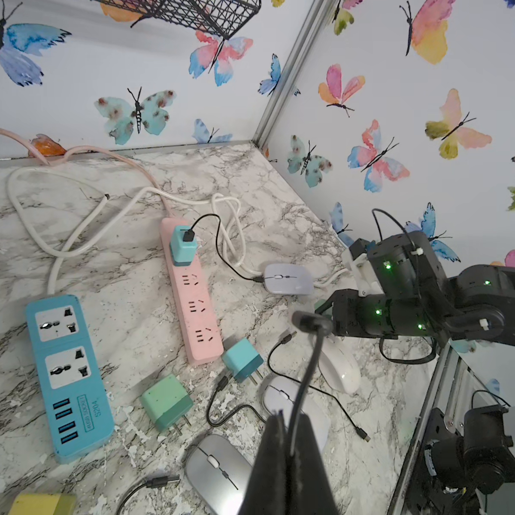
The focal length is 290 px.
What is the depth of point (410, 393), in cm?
57.1
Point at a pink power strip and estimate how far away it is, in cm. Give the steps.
Location: (195, 310)
Edges: (174, 293), (207, 285)
Span in the image = sqrt((207 - 174)^2 + (293 - 285)^2) = 34 px
True span ≈ 4.9 cm
Depth = focal length * true span / span in the image = 290 * 4.9 / 34 = 41.8 cm
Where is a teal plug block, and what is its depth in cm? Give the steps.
Location: (183, 249)
Edges: (183, 225), (183, 265)
Span in the image = 265 - 225 = 40 px
True span ≈ 5.5 cm
Depth = focal length * true span / span in the image = 290 * 5.5 / 40 = 39.9 cm
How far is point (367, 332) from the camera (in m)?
0.39
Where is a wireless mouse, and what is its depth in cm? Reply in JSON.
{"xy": [218, 469], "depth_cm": 32.2}
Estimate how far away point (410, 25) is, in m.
0.58
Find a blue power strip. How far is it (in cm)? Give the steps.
Location: (77, 408)
Edges: (50, 297), (87, 452)
Span in the image = sqrt((87 - 50)^2 + (452 - 297)^2) = 159 px
True span ≈ 16.0 cm
Depth = focal length * true span / span in the image = 290 * 16.0 / 159 = 29.2 cm
